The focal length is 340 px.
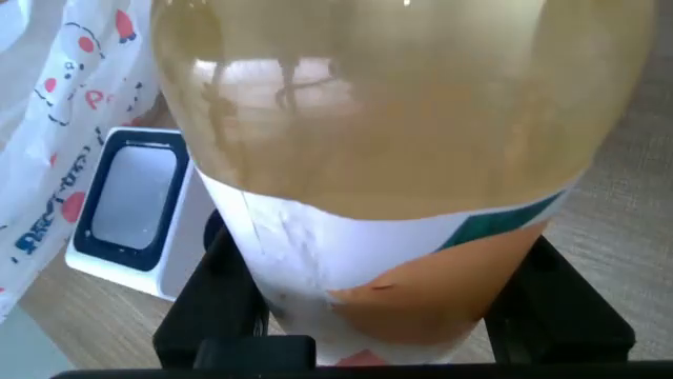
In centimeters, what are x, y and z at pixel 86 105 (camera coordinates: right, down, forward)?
(-19.5, -6.5, 26.9)

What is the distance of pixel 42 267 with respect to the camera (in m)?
0.291

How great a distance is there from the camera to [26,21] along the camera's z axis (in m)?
0.221

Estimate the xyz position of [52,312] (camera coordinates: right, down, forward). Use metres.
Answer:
(-0.234, 0.103, 0.283)

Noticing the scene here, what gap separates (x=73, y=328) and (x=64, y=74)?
195mm

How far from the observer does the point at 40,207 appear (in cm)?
26.4

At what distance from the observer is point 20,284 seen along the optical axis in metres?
0.283

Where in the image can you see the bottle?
[400,158]

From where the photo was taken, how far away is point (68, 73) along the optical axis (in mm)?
251

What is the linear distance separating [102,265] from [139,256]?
0.028m

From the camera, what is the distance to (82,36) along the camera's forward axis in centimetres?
25.1

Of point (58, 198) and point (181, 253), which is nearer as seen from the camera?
point (181, 253)

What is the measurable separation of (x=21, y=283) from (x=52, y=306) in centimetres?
3.1

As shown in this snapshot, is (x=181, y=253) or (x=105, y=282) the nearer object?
(x=181, y=253)

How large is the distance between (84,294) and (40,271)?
0.050 meters

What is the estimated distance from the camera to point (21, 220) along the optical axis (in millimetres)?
257

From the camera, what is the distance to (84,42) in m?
0.254
